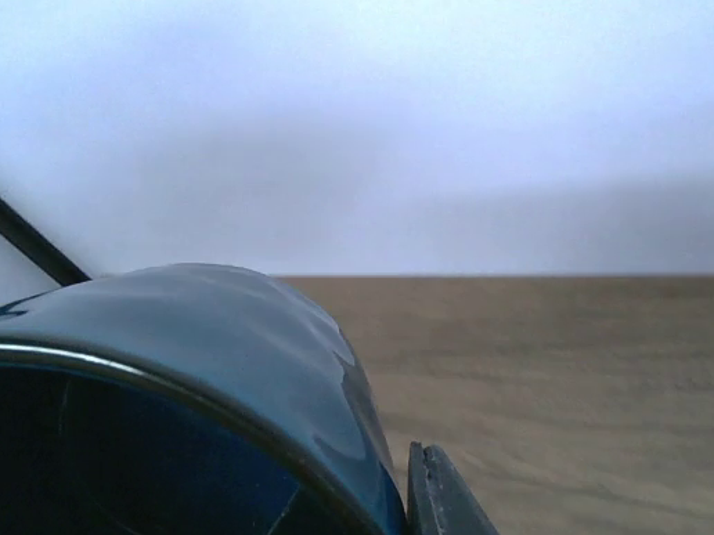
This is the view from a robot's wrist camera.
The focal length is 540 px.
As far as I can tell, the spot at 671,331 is 348 mm from the camera.
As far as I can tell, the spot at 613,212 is 362 mm from the camera.
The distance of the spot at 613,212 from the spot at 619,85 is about 95 mm.
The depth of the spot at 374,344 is 459 mm.
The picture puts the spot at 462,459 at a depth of 351 mm.
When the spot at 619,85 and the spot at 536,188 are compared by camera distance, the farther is the spot at 536,188.
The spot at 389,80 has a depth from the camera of 354 mm.
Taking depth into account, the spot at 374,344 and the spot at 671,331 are 225 mm apart.
